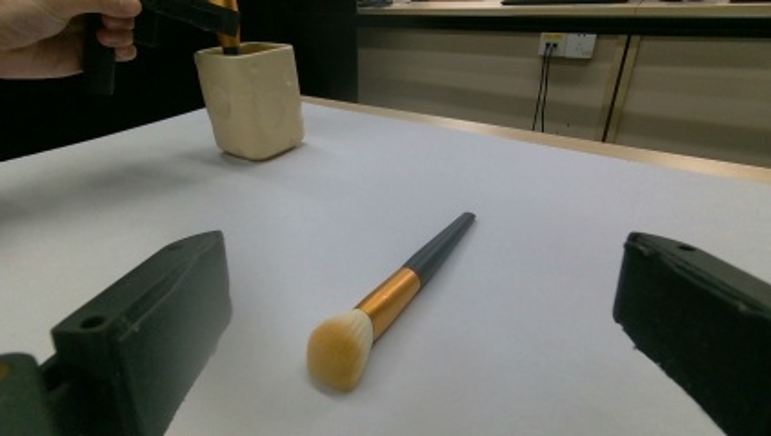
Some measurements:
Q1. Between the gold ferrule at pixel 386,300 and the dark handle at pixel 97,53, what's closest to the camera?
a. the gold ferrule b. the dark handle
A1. a. the gold ferrule

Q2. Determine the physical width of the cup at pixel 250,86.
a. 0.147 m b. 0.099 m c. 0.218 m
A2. b. 0.099 m

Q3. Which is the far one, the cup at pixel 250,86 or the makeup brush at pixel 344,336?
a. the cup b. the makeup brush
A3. a. the cup

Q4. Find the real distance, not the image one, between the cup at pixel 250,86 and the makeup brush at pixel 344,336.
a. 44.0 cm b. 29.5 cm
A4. b. 29.5 cm

